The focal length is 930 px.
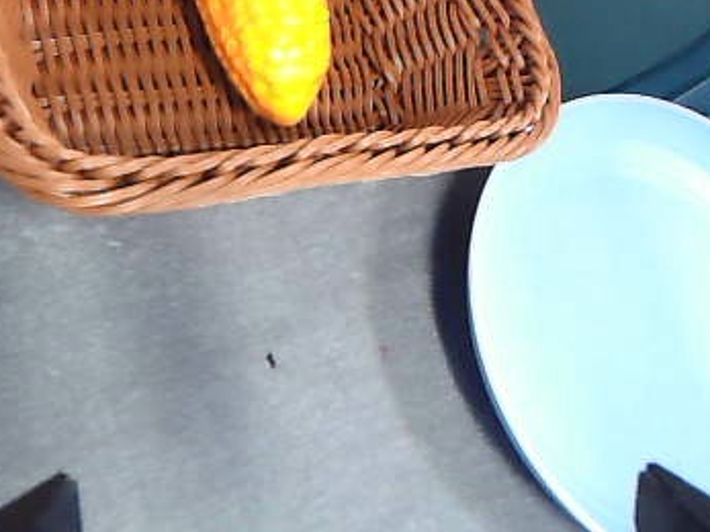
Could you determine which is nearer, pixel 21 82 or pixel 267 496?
pixel 21 82

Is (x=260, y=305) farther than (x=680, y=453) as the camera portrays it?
No

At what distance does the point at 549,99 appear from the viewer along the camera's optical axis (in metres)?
0.327

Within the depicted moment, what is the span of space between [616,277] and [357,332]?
12.5cm

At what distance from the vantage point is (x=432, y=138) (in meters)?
0.297

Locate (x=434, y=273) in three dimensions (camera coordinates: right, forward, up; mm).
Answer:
(31, 359, -3)

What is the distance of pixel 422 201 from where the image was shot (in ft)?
1.210

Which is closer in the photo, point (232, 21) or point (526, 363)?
point (232, 21)

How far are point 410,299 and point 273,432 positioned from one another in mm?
76

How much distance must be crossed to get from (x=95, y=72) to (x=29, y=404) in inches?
4.47

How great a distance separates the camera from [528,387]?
35.2 centimetres

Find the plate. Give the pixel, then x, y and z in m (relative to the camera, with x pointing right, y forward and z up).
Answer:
(674, 312), at (0.138, 0.400, -0.020)

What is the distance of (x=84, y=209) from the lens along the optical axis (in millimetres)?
247

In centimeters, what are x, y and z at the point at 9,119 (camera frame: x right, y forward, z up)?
(-9.0, 24.2, 3.8)

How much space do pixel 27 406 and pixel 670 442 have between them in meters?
0.244

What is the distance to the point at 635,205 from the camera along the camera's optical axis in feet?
1.349

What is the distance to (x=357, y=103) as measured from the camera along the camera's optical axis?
359 mm

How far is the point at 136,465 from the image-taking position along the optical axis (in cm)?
28.9
